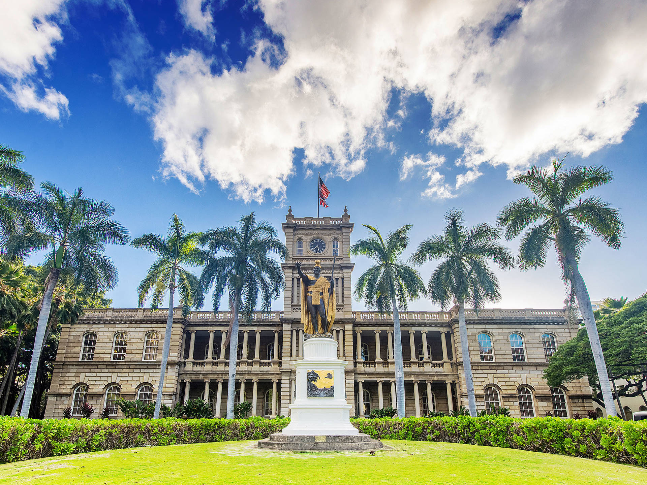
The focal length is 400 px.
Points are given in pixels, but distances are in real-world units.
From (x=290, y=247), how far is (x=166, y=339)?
13.4m

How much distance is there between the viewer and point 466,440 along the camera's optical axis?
1391cm

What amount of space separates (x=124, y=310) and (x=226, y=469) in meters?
29.0

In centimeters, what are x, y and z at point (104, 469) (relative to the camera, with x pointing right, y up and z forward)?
(-419, -434, 769)

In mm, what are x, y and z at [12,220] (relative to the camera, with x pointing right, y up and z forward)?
(-13862, 970, 17906)

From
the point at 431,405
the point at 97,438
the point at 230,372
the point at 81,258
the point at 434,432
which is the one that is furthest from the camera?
the point at 431,405

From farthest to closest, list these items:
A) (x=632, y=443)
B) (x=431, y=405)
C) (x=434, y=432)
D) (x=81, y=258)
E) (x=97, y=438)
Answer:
(x=431, y=405), (x=81, y=258), (x=434, y=432), (x=97, y=438), (x=632, y=443)

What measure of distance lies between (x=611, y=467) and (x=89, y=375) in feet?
109

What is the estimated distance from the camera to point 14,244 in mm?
18188

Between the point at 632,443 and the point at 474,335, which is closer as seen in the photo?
the point at 632,443

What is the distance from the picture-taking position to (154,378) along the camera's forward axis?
101 feet

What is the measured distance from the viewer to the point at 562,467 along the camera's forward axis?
8.19 metres

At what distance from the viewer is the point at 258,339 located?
32250 mm

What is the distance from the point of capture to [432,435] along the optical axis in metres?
14.9

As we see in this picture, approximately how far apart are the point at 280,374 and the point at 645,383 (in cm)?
3417

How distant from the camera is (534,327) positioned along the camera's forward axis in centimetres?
3148

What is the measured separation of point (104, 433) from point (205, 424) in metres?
3.91

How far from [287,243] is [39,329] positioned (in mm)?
19483

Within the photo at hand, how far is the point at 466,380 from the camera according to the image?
21344 mm

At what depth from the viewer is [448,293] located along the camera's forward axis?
2278 cm

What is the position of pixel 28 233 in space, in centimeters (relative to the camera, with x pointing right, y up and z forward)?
(-1380, 40, 1877)

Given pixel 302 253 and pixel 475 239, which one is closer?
pixel 475 239

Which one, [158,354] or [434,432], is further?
[158,354]
